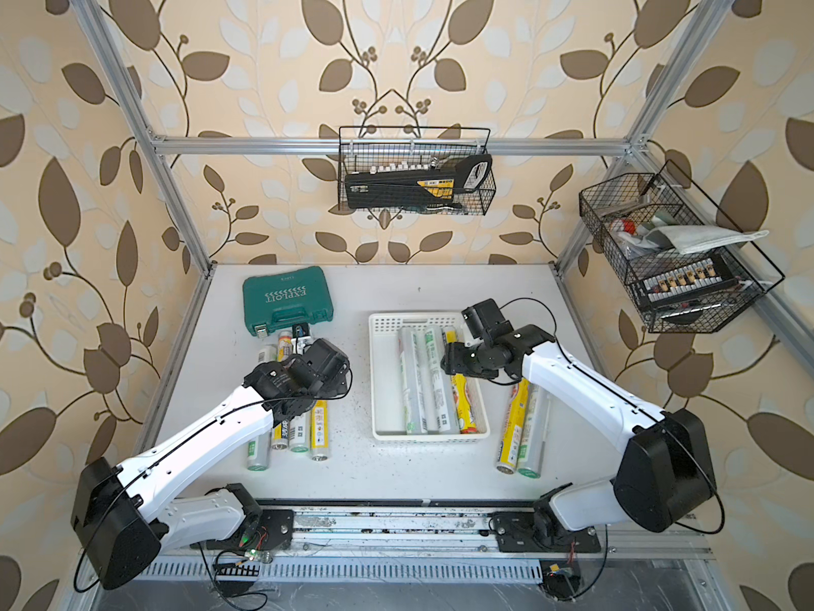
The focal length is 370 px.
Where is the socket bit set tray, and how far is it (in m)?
(694, 277), 0.676 m
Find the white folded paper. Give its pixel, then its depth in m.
(685, 239), 0.651 m
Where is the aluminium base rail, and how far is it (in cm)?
(314, 531), 76.7 cm
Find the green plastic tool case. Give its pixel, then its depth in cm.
(264, 297), 108.4 cm
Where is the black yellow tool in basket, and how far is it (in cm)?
(438, 185), 82.9 cm
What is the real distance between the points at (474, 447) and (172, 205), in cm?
101.4
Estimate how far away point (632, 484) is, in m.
0.45
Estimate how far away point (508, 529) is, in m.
0.75
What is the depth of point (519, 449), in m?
0.83
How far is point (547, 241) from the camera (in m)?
1.19
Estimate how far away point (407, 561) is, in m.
0.72
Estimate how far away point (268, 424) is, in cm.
51.3
